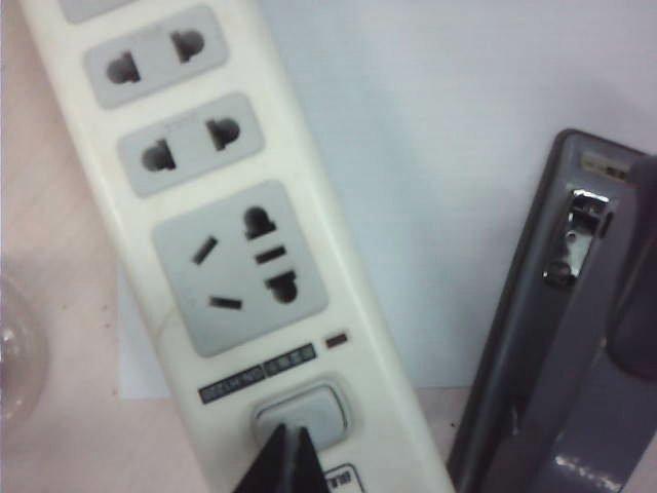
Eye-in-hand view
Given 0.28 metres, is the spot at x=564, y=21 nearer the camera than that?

Yes

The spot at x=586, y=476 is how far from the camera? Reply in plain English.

The estimated depth of the spot at x=586, y=476 from the camera is 0.106 metres.

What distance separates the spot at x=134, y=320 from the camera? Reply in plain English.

From the viewpoint of this photo, the spot at x=134, y=320 is 0.147 metres away.

